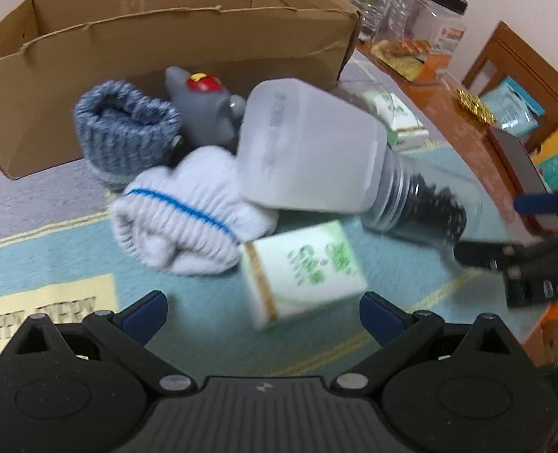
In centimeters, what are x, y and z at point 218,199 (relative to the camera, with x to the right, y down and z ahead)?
(-3.1, -1.4, 15.0)

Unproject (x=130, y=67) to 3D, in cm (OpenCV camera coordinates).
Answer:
(-8.7, -9.4, 14.2)

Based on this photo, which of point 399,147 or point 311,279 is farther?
point 399,147

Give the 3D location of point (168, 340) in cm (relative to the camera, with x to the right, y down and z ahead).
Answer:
(-5.7, 6.0, 14.2)

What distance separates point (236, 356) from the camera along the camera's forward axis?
0.472ft

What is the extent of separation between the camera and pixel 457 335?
0.082 m

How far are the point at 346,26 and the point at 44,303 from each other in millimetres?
272

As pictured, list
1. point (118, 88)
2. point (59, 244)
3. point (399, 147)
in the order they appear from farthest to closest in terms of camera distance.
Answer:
1. point (399, 147)
2. point (59, 244)
3. point (118, 88)

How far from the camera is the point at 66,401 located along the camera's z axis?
0.140 ft

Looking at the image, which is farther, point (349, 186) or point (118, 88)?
point (349, 186)

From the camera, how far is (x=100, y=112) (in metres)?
0.123

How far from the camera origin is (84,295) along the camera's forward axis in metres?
0.142

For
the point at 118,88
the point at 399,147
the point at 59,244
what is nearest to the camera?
the point at 118,88

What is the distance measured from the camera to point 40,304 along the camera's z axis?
0.433 feet

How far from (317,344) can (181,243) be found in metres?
0.090

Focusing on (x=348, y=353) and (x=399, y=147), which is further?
(x=399, y=147)

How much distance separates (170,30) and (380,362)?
181 mm

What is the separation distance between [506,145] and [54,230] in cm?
48.1

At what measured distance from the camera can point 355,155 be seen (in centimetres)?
15.6

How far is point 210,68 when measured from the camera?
0.169m

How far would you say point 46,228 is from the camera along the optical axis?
0.156m

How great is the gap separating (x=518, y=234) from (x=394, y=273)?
178 millimetres

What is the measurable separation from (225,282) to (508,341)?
0.140m
